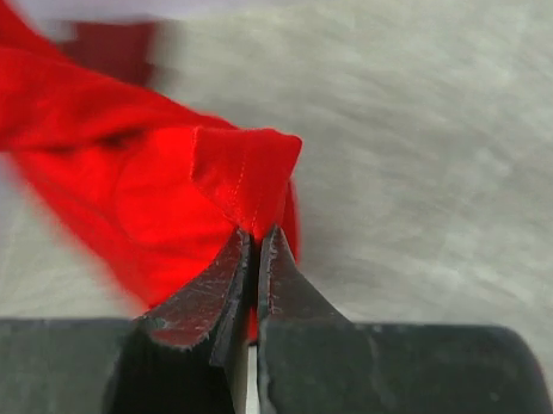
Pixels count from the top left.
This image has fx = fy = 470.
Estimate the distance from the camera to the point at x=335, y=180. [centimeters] 56.5 centimetres
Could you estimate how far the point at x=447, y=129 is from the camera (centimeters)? 53.2 centimetres
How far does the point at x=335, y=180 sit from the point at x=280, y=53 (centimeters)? 20.9 centimetres
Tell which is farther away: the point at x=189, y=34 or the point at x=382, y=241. the point at x=189, y=34
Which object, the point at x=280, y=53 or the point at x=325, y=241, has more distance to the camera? the point at x=280, y=53
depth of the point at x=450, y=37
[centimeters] 55.9 centimetres
